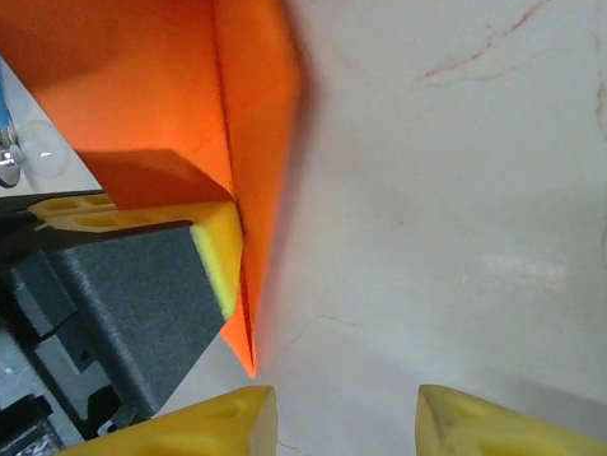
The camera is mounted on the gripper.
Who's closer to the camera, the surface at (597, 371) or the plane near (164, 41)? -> the surface at (597, 371)
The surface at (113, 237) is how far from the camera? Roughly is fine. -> 13cm
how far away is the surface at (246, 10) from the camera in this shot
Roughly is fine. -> 13cm
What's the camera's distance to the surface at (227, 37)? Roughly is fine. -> 14cm
